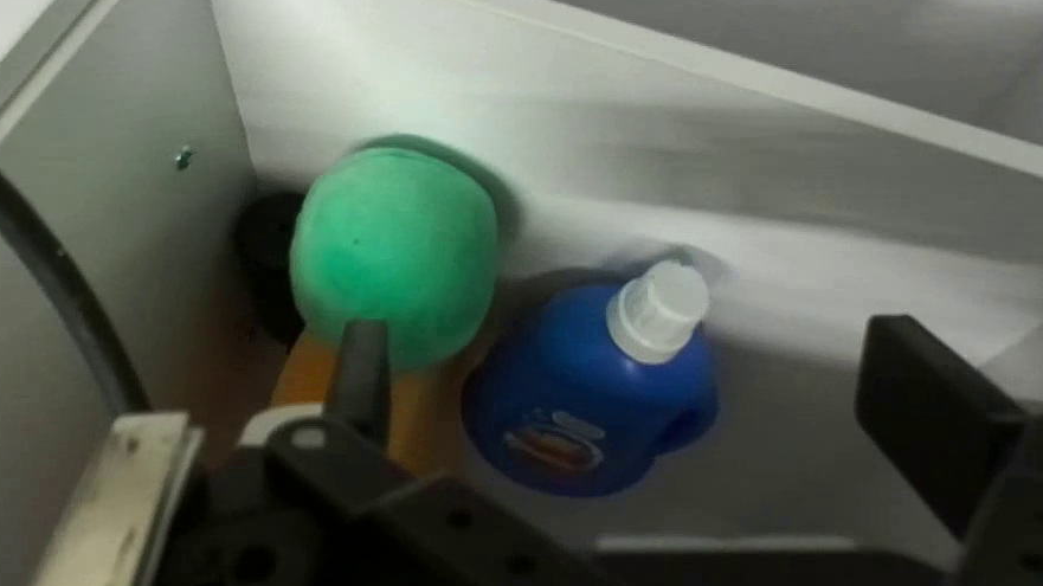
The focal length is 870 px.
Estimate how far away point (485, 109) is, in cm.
23.8
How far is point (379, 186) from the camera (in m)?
0.242
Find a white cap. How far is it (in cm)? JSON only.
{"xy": [660, 309], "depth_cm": 24.2}
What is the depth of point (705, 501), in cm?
34.6
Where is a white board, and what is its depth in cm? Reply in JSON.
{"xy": [665, 58], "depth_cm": 20.4}
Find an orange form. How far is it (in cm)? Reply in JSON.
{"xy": [306, 374], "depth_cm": 27.9}
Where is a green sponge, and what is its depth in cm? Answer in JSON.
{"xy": [396, 248], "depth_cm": 23.6}
